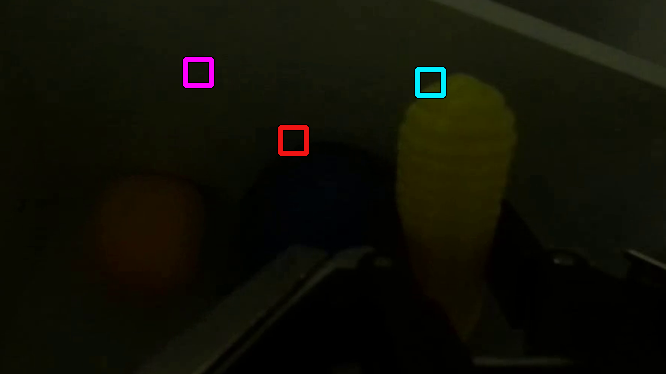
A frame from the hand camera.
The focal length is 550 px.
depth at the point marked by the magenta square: 21.1 centimeters.
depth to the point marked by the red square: 24.1 centimeters.
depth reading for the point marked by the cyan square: 19.2 centimeters.
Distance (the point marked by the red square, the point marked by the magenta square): 5.0 centimeters.
